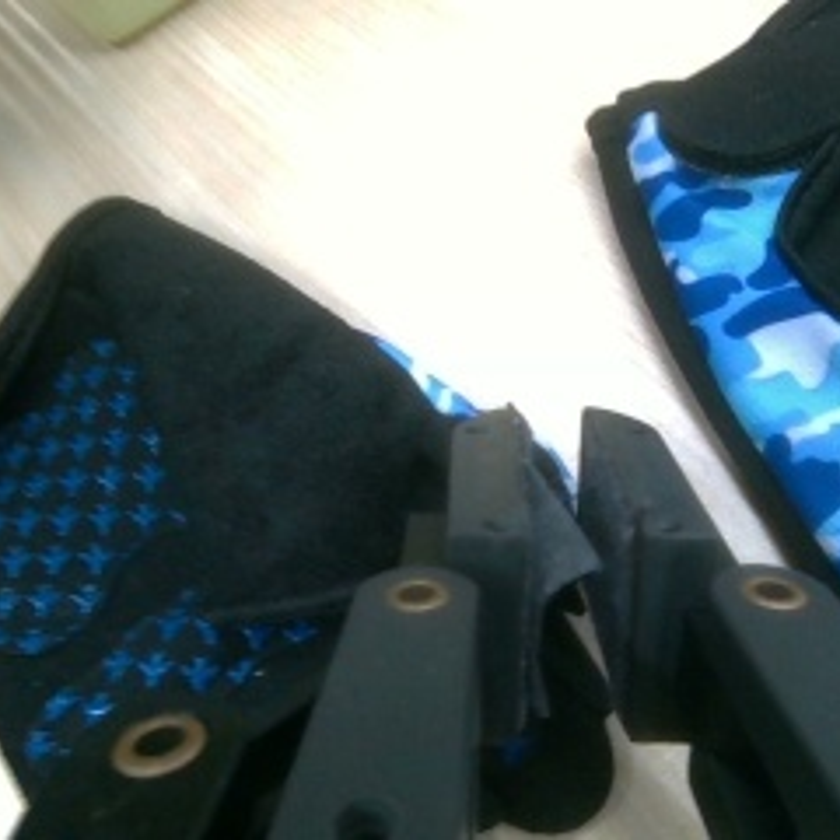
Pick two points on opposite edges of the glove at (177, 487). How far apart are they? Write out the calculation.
Real span ≈ 7.2 cm
Edges: (15, 773), (292, 287)
Apparent span = √((292 - 15)² + (773 - 287)²) = 559 px
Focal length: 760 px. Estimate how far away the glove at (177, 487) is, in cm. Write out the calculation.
Distance from the camera = focal length × real span / apparent span = 760 × 7.2 / 559 = 9.8 cm
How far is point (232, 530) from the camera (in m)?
0.10
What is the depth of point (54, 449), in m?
0.13
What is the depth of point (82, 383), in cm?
12.8
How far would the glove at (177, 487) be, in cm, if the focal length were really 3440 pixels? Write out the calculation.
Distance from the camera = focal length × real span / apparent span = 3440 × 7.2 / 559 = 44.3 cm
